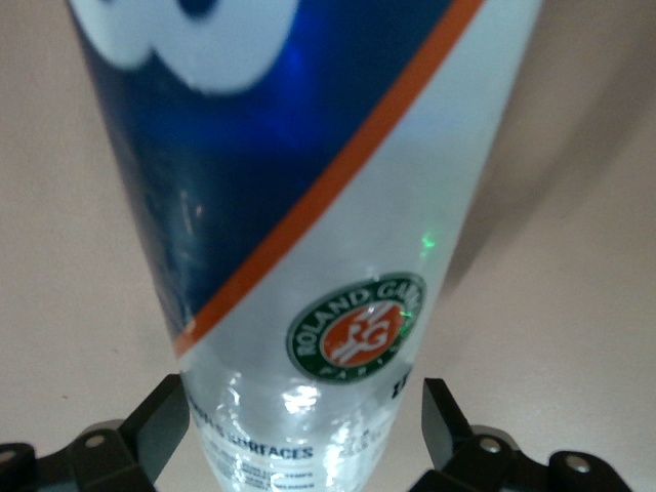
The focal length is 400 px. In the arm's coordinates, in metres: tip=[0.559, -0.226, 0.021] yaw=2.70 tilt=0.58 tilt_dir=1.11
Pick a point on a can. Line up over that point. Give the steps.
Can: at (308, 205)
Where the gripper would land: (306, 400)
Offset right in the picture ≈ 0.008 m
Offset up in the picture ≈ 0.101 m
Picture right, in the arm's axes = (cos(yaw), sin(yaw)) = (cos(2.70), sin(2.70)) = (-0.904, 0.427)
Picture up, in the arm's axes = (-sin(yaw), cos(yaw)) = (-0.427, -0.904)
Move = offset right × picture right + offset up × picture up = 0.008 × (-0.904, 0.427) + 0.101 × (-0.427, -0.904) = (-0.050, -0.088) m
Target = tip + move = (0.559, -0.226) + (-0.050, -0.088) = (0.509, -0.314) m
Distance to move = √((-0.050)² + (-0.088)²) = 0.101 m
Lined up to begin with (within 0.02 m)? 0.101 ≥ 0.02, so no
